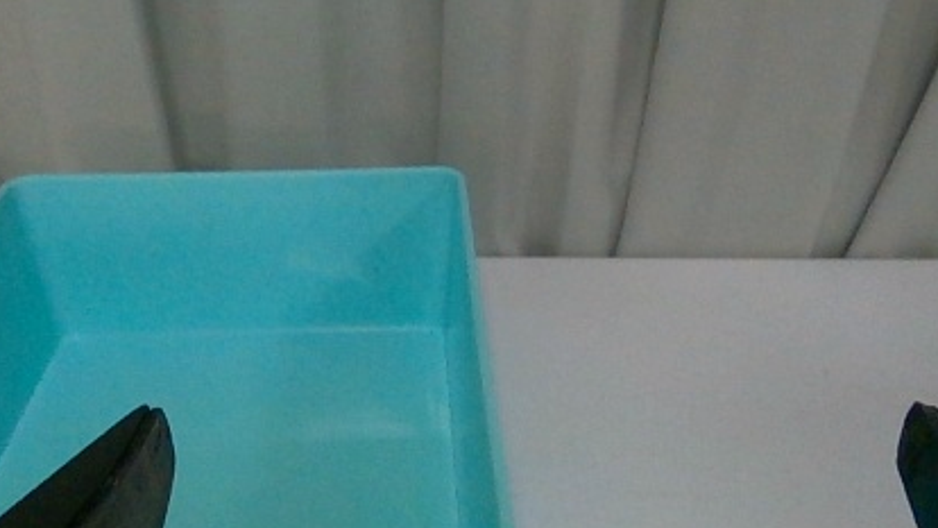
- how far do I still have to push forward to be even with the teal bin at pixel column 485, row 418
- Along where the gripper points, the separation between its tips and the teal bin at pixel column 485, row 418 is 158 mm.
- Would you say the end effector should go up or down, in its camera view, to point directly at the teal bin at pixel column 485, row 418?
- In this camera frame, the fingers aim at the teal bin at pixel column 485, row 418 once they move down.
